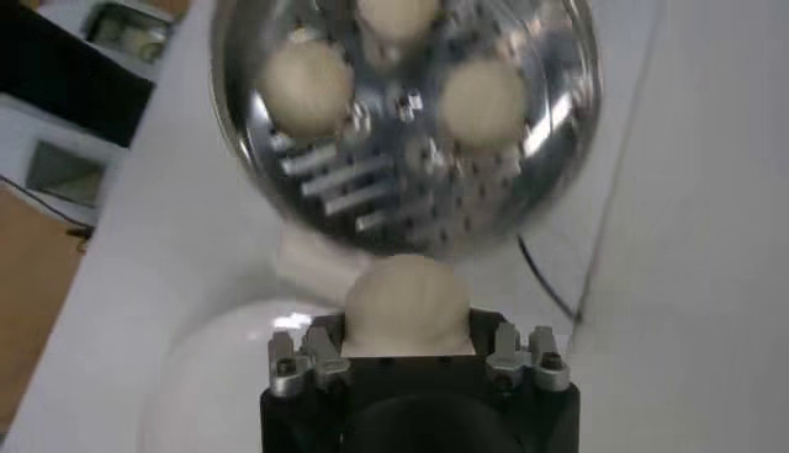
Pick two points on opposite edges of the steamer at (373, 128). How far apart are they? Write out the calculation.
Actual size ≈ 27.3 cm
Endpoints: (221, 128), (596, 128)
Size in the image = 596 - 221 = 375 px
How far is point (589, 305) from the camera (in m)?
0.527
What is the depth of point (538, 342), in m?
0.168
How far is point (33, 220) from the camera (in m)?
1.165
